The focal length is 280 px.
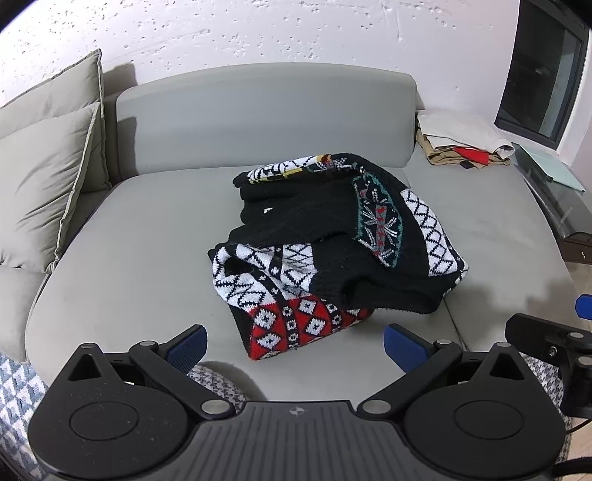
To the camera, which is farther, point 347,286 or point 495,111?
point 495,111

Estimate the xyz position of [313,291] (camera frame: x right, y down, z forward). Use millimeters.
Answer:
(15, 35, 312)

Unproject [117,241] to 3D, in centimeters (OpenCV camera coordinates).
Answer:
(-40.9, -4.2, 51.9)

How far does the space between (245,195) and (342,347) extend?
1.176ft

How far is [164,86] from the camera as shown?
0.61m

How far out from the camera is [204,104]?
0.63 m

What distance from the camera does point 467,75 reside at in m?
0.59

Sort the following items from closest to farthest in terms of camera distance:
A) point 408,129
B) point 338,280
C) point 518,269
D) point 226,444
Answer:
point 226,444 → point 338,280 → point 518,269 → point 408,129

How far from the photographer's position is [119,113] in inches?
25.21

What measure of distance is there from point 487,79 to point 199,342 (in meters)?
1.00

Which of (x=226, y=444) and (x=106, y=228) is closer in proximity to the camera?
(x=226, y=444)

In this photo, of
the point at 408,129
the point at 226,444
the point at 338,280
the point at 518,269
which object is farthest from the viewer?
the point at 408,129

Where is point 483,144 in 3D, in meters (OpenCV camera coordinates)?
(0.441, -0.278, 0.513)

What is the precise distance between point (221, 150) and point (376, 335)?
1.995ft

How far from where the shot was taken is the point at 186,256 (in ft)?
1.58

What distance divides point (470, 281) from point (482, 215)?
0.16 metres

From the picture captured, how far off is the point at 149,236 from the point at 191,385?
54.2 cm

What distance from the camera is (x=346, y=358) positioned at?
340 mm

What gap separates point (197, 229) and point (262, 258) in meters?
0.26

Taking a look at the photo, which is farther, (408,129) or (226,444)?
(408,129)

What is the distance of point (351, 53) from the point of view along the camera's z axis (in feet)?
2.00

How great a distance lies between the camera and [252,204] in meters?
0.55

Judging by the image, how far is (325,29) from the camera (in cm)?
56.1
